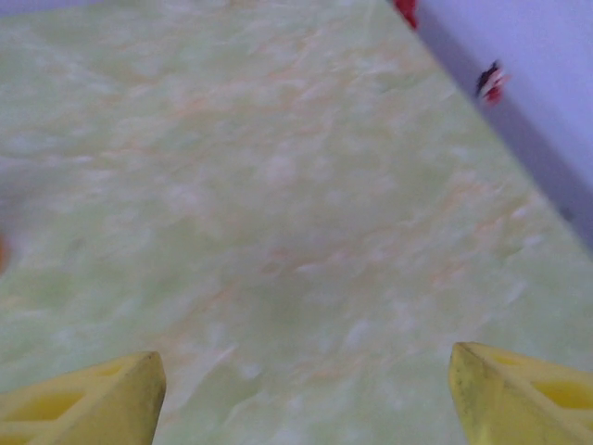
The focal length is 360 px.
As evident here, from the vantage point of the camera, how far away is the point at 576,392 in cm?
7.0

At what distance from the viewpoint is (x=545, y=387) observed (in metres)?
0.069

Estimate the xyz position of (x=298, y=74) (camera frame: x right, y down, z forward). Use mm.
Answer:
(0, -144, 348)

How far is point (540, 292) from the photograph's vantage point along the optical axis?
256 millimetres

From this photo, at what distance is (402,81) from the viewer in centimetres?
35.4

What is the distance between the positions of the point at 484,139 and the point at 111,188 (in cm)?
31.8

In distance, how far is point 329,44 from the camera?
1.224 ft

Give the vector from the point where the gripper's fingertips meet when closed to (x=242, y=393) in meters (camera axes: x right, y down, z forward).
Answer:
(-0.035, 0.064, 0.119)

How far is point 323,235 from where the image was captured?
267 mm

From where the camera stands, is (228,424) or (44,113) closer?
(228,424)

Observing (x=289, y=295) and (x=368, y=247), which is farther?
(x=368, y=247)

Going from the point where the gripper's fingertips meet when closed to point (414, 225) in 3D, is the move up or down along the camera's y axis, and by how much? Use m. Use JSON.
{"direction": "up", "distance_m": 0.034}

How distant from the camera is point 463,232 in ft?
0.905

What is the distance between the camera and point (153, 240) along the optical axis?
25.5cm

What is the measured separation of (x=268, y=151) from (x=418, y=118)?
0.471ft

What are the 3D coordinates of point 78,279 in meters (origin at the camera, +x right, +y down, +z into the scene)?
(-0.147, 0.038, 0.238)

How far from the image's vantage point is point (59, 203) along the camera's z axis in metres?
0.264

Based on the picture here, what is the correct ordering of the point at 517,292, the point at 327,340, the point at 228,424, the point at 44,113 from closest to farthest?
the point at 228,424
the point at 327,340
the point at 517,292
the point at 44,113

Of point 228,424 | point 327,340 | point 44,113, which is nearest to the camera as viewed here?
point 228,424

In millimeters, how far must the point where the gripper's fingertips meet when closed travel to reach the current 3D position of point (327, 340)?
144

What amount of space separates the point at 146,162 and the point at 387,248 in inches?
7.85

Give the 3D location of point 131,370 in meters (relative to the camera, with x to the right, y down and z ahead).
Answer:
(-0.037, 0.032, 0.079)

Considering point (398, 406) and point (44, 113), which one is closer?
point (398, 406)

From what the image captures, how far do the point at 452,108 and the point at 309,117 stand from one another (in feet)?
0.454

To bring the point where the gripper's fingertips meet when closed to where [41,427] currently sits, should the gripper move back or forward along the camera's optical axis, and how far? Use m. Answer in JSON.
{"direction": "back", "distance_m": 0.033}

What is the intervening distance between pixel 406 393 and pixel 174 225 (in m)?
0.191

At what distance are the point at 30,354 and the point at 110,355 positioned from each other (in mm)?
47
